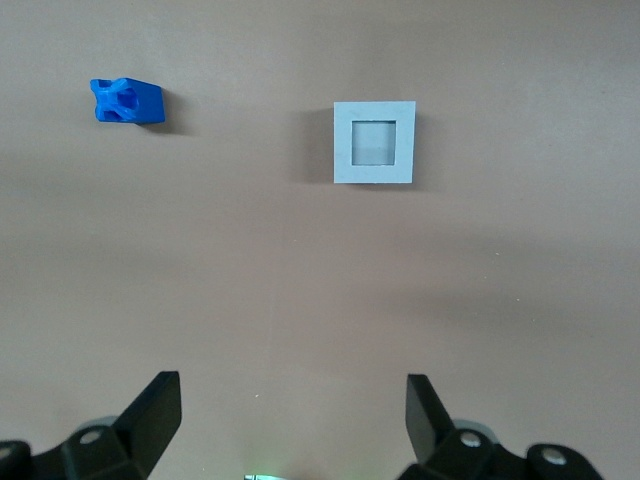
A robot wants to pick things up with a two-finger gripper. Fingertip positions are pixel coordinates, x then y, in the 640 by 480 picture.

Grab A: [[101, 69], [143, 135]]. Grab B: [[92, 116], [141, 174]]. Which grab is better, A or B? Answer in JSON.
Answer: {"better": "A", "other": "slips"}

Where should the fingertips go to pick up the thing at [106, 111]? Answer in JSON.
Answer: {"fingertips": [[98, 70], [149, 131]]}

